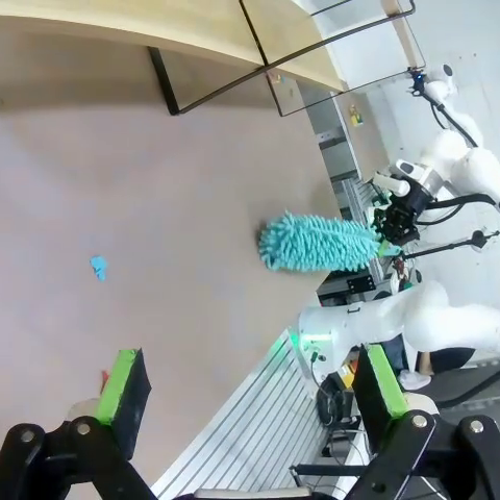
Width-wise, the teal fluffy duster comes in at 10.2 cm.
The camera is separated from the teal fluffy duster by 67.1 cm.
